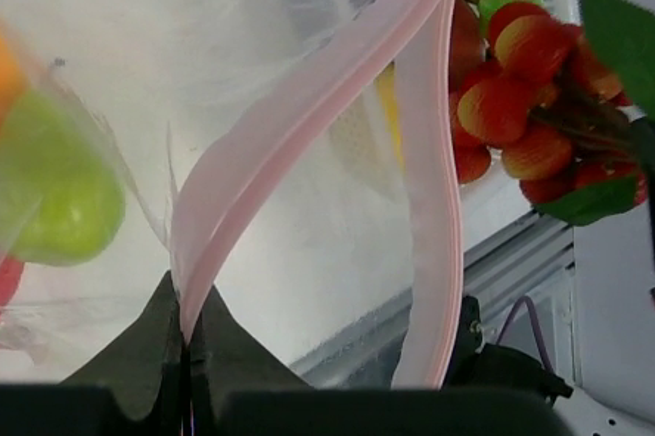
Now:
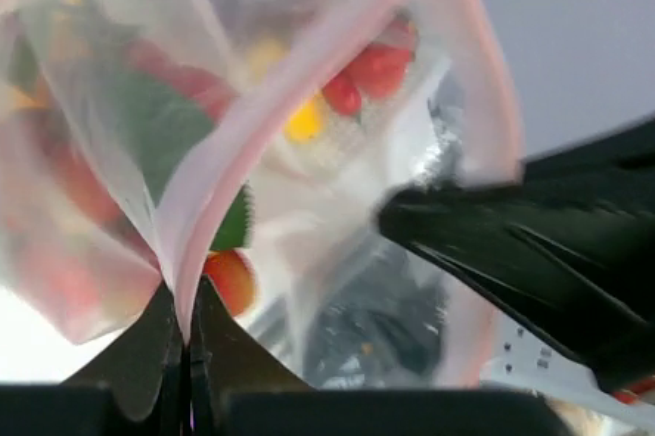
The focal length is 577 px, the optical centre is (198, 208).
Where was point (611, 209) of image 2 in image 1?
moved
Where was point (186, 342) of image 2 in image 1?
on the gripper
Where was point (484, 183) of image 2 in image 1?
moved
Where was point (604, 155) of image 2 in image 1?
moved
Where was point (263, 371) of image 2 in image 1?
on the gripper
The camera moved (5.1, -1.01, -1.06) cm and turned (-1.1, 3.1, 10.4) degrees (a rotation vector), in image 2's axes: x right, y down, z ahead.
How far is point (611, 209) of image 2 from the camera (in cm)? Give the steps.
Match in image 1: it moved, so can't triangulate
Depth ≈ 15.4 cm
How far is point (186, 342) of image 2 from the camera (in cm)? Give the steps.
Match in image 1: it moves with the camera, so can't triangulate
Depth ≈ 9.8 cm
